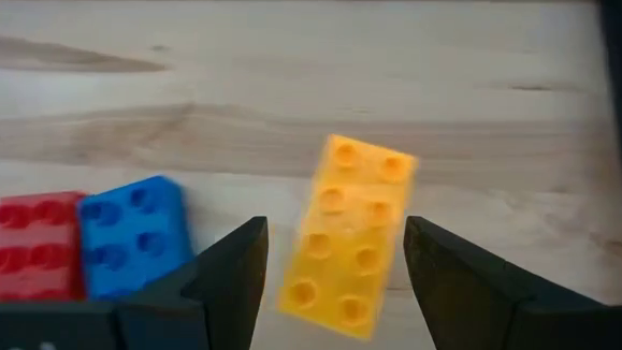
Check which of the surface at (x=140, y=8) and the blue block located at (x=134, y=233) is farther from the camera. the surface at (x=140, y=8)
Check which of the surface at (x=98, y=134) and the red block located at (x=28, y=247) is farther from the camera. the surface at (x=98, y=134)
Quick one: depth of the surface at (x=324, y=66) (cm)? 15.4 cm
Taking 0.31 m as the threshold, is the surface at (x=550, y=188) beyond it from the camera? no
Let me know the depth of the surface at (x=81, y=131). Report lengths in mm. 157 mm
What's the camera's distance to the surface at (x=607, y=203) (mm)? 130 mm
